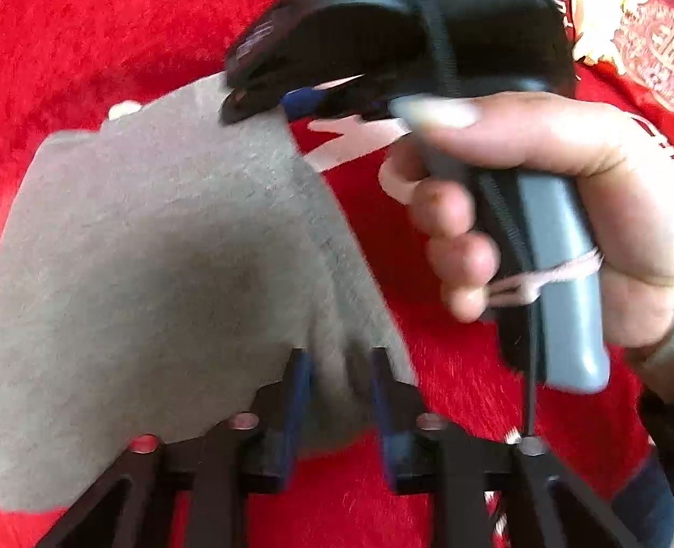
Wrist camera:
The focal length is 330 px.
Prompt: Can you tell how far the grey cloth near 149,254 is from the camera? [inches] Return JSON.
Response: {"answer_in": 5.5}

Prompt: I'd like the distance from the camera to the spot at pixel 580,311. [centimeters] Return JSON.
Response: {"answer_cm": 7.9}

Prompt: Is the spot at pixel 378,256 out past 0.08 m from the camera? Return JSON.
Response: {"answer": true}

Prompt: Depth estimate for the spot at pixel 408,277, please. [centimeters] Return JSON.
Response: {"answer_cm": 15.5}

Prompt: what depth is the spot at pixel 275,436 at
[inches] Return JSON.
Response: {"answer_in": 2.9}

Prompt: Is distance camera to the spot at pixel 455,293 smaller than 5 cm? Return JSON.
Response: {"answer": false}

